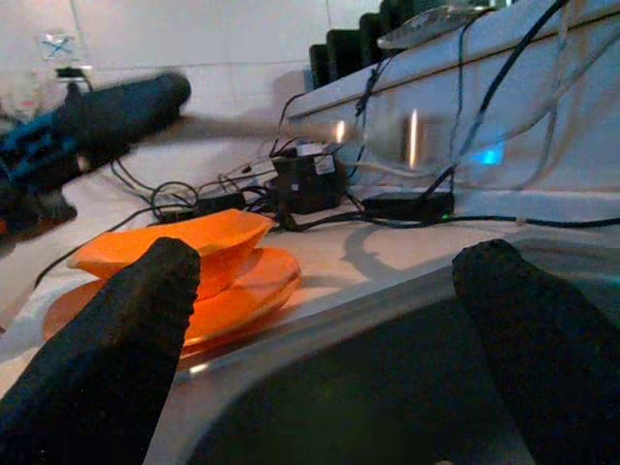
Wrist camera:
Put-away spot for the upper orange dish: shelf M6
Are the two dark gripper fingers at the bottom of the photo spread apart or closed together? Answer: The two fingers are spread wide apart.
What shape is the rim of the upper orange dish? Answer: Angular, with several straight sides
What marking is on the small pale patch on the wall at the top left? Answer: It has a blue X-shaped cross on it.
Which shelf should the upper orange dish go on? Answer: Shelf M6
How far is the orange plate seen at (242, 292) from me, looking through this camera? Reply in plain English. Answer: It's 35.3cm away.
